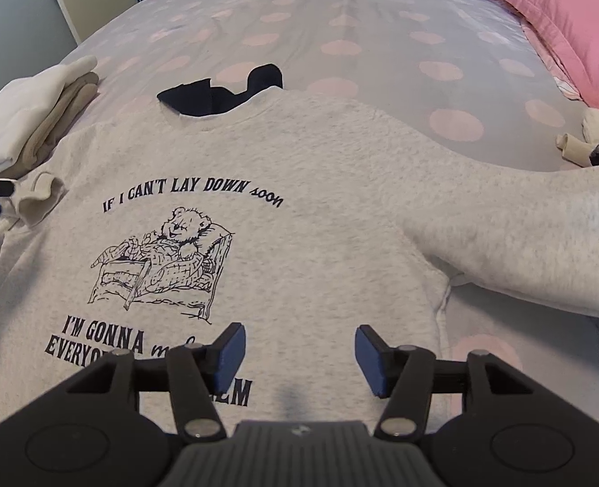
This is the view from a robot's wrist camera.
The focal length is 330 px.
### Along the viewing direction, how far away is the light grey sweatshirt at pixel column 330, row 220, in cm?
It's about 29.1 centimeters away.

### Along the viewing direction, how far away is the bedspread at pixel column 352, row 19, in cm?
It's about 59.9 centimeters away.

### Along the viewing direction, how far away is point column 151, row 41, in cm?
It's about 69.5 centimeters away.

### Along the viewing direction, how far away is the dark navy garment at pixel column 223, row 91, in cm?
It's about 39.5 centimeters away.

